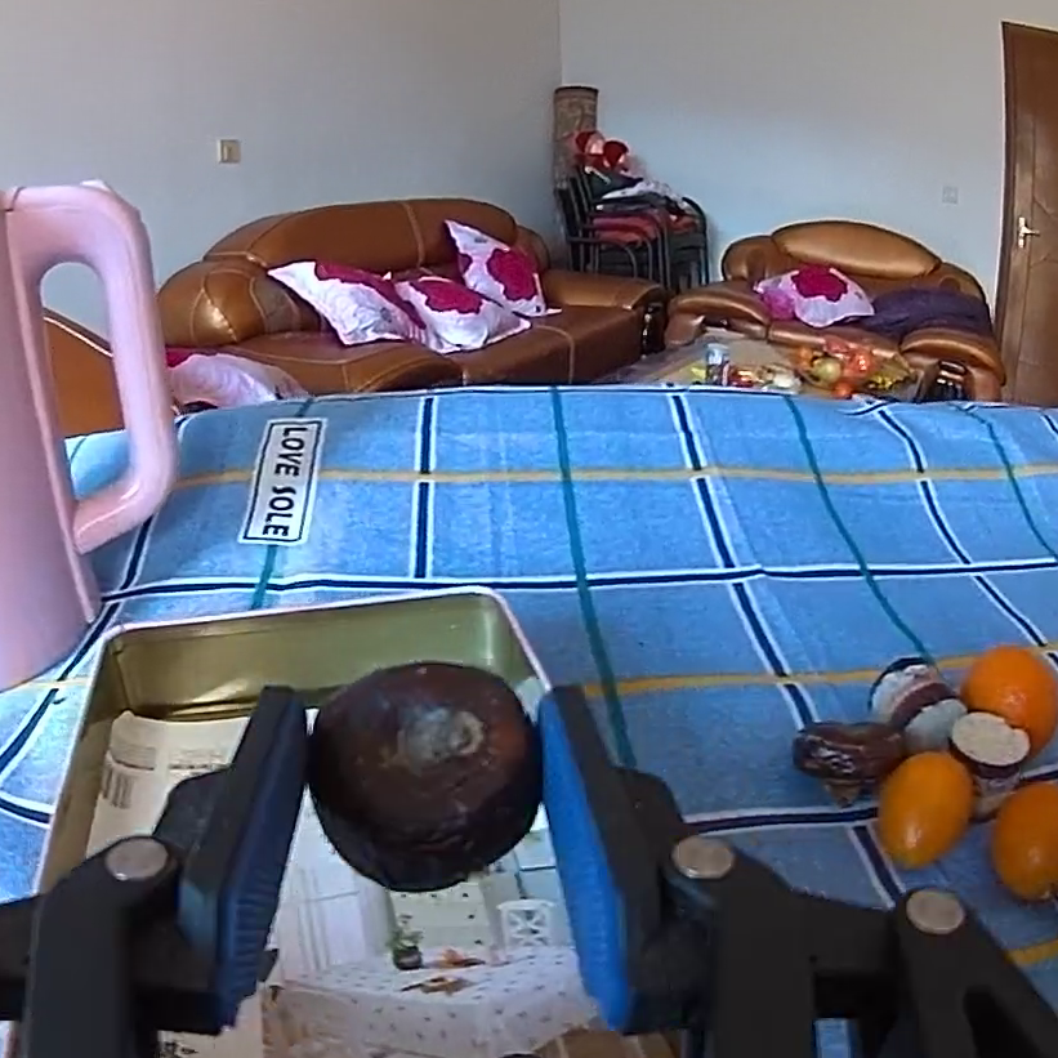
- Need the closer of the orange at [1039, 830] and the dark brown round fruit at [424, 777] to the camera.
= dark brown round fruit
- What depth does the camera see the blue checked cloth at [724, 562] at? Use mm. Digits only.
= 376
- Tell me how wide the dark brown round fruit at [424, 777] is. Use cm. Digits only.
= 3.4
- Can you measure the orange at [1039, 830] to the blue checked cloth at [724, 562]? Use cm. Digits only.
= 21.8
